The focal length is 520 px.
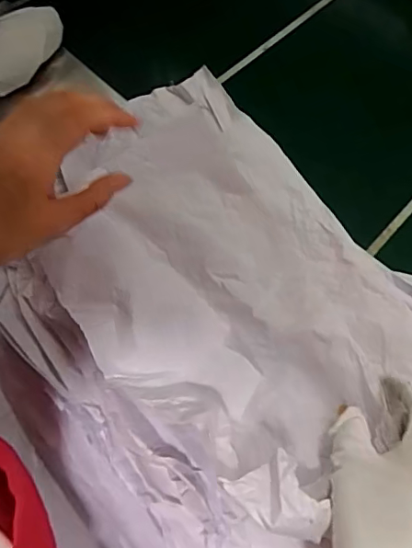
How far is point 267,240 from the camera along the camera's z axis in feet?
1.34

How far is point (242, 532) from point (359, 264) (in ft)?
0.67

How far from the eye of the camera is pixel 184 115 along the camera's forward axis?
0.43m

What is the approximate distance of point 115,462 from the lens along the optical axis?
0.40 metres

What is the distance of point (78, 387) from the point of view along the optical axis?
1.372 feet

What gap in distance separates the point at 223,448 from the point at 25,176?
0.675ft

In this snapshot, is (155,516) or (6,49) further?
(6,49)

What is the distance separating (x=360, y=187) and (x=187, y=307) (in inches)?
35.50

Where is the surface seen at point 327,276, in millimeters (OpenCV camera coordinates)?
(94, 2, 396)

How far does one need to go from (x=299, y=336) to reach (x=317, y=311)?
0.02m

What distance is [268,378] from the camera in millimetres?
390

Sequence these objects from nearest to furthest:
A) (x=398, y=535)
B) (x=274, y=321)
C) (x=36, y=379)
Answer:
(x=398, y=535) → (x=274, y=321) → (x=36, y=379)

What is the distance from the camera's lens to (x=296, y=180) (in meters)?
0.42

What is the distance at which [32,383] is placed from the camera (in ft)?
1.53

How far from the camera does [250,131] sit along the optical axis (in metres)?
0.44

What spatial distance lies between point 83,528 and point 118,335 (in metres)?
0.18

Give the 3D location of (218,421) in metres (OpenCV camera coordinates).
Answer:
(0.009, 0.095, 0.350)

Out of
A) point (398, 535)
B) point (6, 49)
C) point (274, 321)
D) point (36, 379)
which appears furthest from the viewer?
point (6, 49)

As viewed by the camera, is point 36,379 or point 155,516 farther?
point 36,379

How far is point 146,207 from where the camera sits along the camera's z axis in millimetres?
423

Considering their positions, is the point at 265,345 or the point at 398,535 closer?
the point at 398,535

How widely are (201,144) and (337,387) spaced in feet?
0.72

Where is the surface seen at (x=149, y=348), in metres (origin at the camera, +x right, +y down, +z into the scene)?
(-0.043, 0.056, 0.406)
